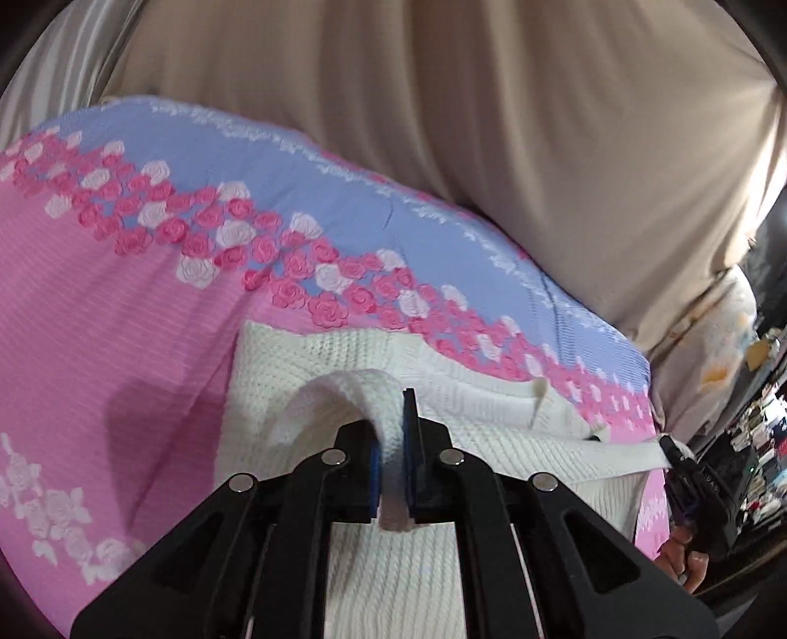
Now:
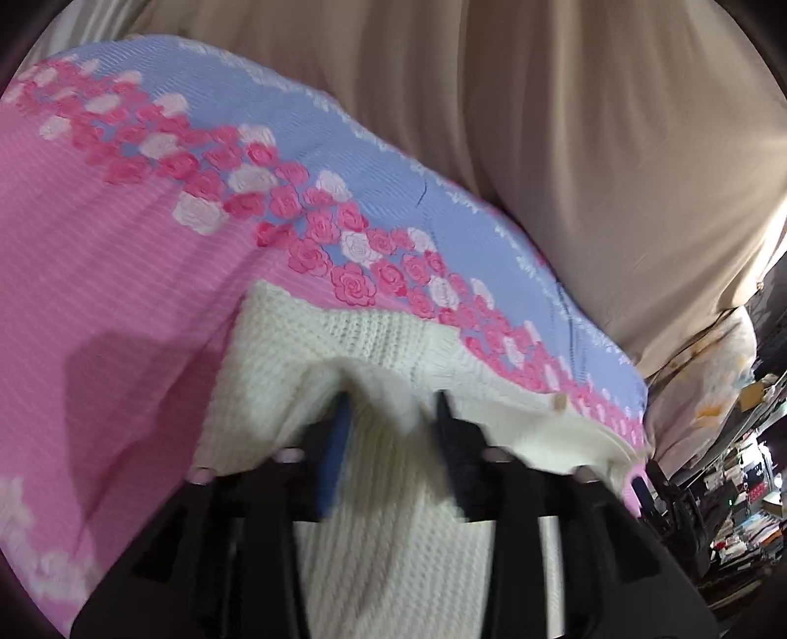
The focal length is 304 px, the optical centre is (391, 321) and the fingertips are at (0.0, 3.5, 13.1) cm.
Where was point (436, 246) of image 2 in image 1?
[405, 261]
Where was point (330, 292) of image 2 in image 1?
[308, 319]
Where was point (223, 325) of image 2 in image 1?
[226, 358]
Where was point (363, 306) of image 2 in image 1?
[336, 328]
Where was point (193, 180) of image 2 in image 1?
[186, 242]
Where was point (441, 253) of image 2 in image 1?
[410, 268]
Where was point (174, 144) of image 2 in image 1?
[166, 211]
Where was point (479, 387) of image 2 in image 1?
[451, 383]
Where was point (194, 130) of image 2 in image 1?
[180, 195]
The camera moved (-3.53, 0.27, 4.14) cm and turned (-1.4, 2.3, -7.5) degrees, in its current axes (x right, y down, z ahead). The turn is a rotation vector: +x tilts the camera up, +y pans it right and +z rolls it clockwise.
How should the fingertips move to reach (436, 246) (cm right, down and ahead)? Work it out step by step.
Same point in image 1: (405, 261)
Lens distortion: small
With the camera's turn undone = (405, 261) rotated by (1.4, -2.3, 7.5) degrees = (401, 255)
Shift in x = 401 − 436 = -35 px
Pixels from centre = 401 − 391 = 10 px
Depth = (focal length × move right − pixels from centre × move ahead) / shift = (304 × (-3.53) − 10 × 4.14) / (-35) = (-1073.12 − 41.4) / (-35) = -1114.52 / (-35) = 31.8 cm
Right of the camera ≈ 4.8 cm
Down from the camera ≈ -8.1 cm
Offset = (right, down, depth) − fingertips = (4.8, -8.1, 31.8) − (0.0, 3.5, 13.1) = (4.8, -11.6, 18.7) cm
Between the fingers? no
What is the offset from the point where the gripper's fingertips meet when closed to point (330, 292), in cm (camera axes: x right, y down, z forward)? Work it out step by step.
Same point in image 1: (308, 319)
Lens distortion: small
With the camera's turn undone = (308, 319) rotated by (1.4, -2.3, 7.5) degrees = (296, 300)
Shift in x = 296 − 330 = -34 px
Pixels from centre = 296 − 391 = -95 px
Depth = (focal length × move right − pixels from centre × move ahead) / shift = (304 × (-3.53) − (-95) × 4.14) / (-34) = (-1073.12 − (-393.3)) / (-34) = -679.82 / (-34) = 20.0 cm
Right of the camera = (x − centre x) × depth / focal length = (330 − 391) × 20.0 / 304 = -4.0 cm
Down from the camera = (y − centre y) × depth / focal length = (292 − 321) × 20.0 / 304 = -1.9 cm
Offset = (right, down, depth) − fingertips = (-4.0, -1.9, 20.0) − (0.0, 3.5, 13.1) = (-4.0, -5.4, 6.9) cm
Between the fingers? no
